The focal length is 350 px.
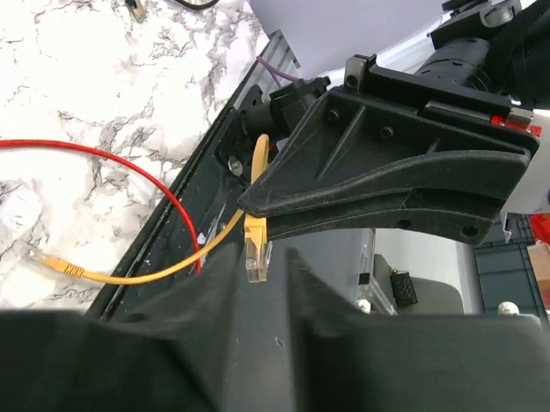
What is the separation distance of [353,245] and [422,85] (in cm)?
70.0

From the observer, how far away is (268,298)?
0.088 m

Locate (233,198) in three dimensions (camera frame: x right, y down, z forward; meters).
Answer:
(-0.059, -0.010, 0.495)

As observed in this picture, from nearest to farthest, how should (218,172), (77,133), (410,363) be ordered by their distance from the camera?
(410,363), (77,133), (218,172)

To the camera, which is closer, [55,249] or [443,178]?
[443,178]

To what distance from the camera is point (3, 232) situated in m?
0.258

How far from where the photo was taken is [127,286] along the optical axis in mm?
332

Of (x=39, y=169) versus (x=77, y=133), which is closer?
(x=39, y=169)

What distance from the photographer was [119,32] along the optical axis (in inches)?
15.37

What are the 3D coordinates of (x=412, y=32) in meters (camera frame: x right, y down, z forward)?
(0.271, -0.342, 0.679)

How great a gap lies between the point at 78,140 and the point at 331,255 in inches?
20.76

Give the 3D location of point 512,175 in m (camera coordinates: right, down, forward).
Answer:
(0.101, -0.013, 0.145)

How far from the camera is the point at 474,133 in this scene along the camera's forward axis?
15.1cm

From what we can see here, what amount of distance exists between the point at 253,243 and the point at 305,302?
0.058 metres

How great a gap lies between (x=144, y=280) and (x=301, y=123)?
0.246m

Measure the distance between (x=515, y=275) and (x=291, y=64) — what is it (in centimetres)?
251.8

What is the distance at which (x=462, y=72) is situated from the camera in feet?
0.648

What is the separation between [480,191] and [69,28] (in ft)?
1.272

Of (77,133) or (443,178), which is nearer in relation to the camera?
(443,178)

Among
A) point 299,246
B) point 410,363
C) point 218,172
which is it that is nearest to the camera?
point 410,363

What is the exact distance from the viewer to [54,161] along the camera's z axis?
300 mm

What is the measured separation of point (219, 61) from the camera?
1.776ft

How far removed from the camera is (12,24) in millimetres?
297
